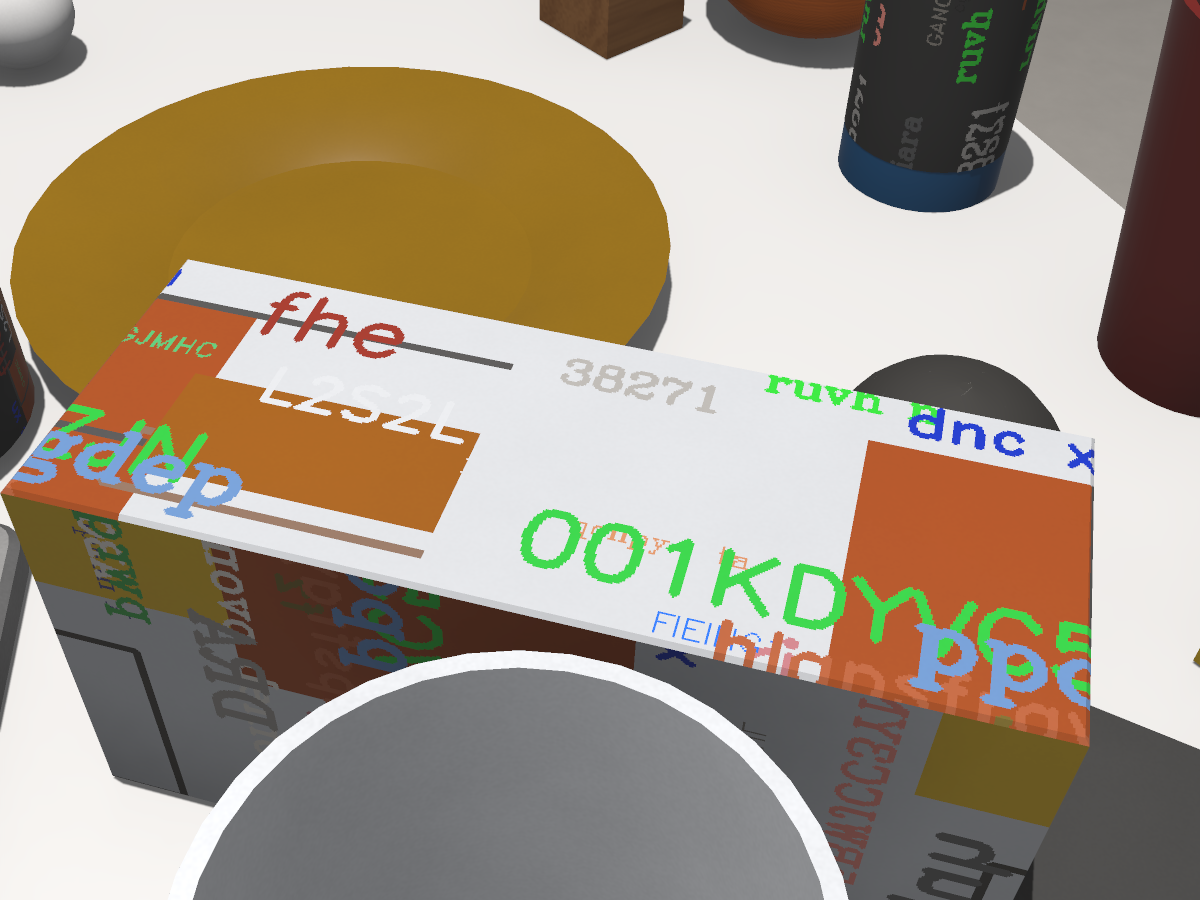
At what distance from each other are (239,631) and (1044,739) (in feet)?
0.432

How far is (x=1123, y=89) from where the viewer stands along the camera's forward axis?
2203 mm

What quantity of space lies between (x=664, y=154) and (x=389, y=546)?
27.2 cm

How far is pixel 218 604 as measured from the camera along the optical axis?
0.233m

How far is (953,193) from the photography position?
1.436 feet

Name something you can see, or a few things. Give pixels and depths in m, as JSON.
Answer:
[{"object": "plate", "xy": [347, 208], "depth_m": 0.427}]

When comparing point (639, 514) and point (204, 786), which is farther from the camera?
point (204, 786)

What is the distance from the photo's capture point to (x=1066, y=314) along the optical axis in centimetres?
40.7

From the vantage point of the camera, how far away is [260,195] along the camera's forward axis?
43.0 cm

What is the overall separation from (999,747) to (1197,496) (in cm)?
18.1

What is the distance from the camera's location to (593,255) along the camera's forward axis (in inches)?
15.84

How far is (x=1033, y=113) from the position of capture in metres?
2.142

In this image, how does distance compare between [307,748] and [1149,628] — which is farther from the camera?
[1149,628]

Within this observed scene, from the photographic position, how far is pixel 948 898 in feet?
0.773

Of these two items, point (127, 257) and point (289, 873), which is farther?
point (127, 257)

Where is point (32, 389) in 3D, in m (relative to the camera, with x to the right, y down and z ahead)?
(-0.147, -0.016, 0.359)

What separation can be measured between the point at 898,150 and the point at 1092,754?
0.208 metres

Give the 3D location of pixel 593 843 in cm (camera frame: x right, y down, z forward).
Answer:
(-0.1, 6.1, 21.4)
